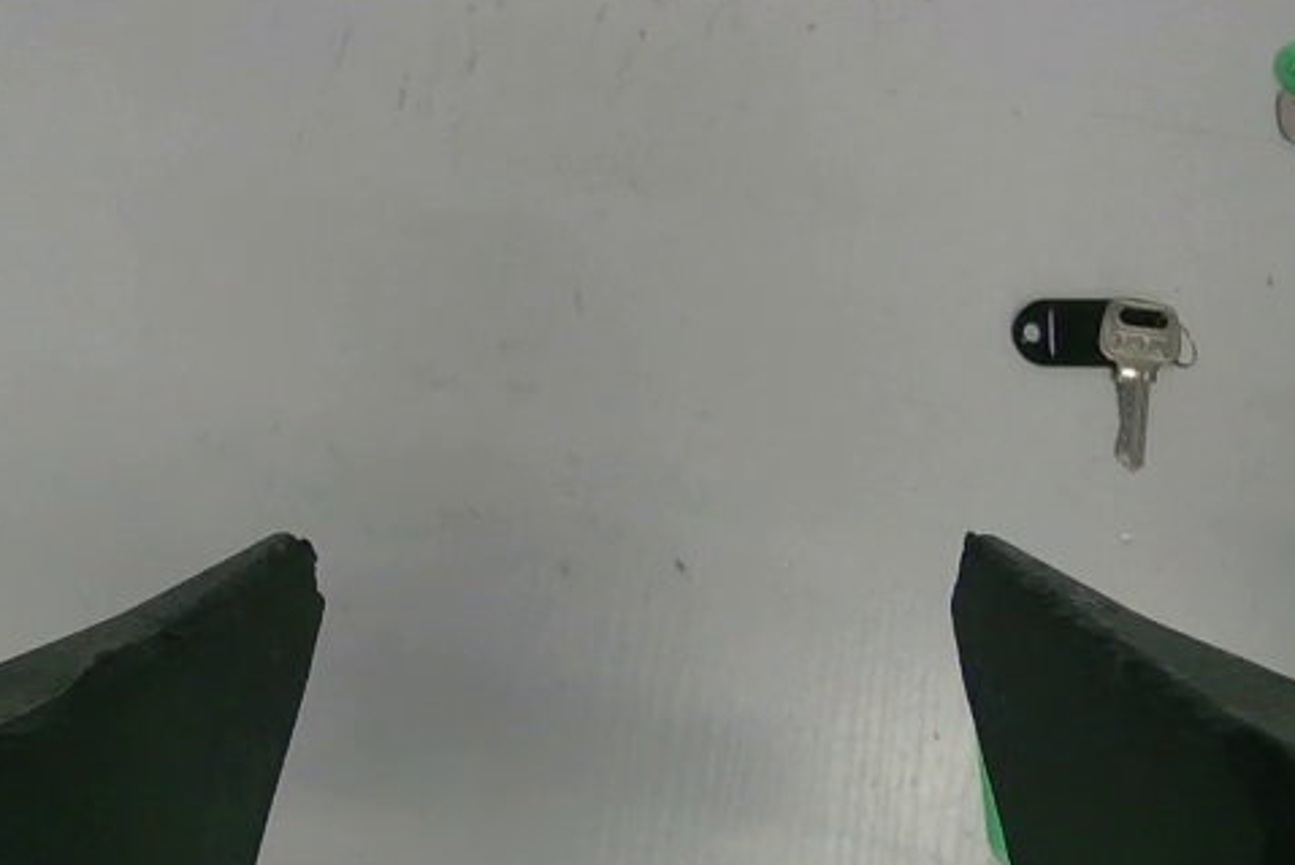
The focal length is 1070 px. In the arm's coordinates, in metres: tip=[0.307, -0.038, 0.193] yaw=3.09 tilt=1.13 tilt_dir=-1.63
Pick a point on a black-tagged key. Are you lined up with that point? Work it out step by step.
Black-tagged key: at (1071, 334)
Spot straight below the gripper: (646, 631)
Gap right in the picture ≈ 0.134 m
Gap up in the picture ≈ 0.092 m
Picture right, in the arm's axes = (cos(yaw), sin(yaw)) = (cos(3.09), sin(3.09)) = (-0.999, 0.052)
Picture up, in the arm's axes = (-sin(yaw), cos(yaw)) = (-0.052, -0.999)
Move = gap right * picture right + gap up * picture up = 0.134 * (-0.999, 0.052) + 0.092 * (-0.052, -0.999) = (-0.139, -0.085) m
New position = tip + move = (0.307, -0.038) + (-0.139, -0.085) = (0.168, -0.123) m
Distance to move = sqrt((-0.139)^2 + (-0.085)^2) = 0.163 m
Lined up (within 0.02 m)? 0.163 >= 0.02, so no
